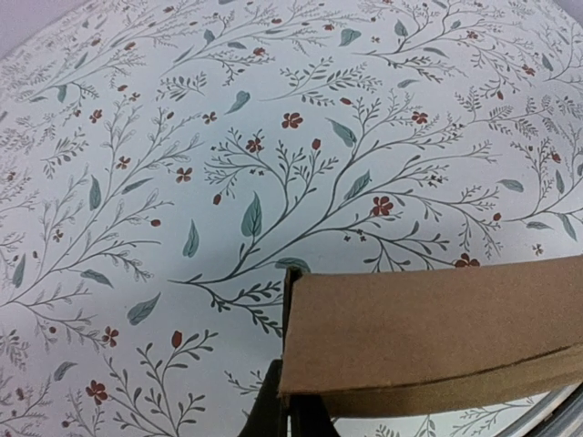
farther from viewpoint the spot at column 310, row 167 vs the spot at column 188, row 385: spot at column 310, row 167
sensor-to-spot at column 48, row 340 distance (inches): 7.3
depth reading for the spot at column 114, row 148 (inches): 9.5
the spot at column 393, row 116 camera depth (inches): 9.1
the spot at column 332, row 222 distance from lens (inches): 8.1
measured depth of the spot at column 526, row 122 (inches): 8.8
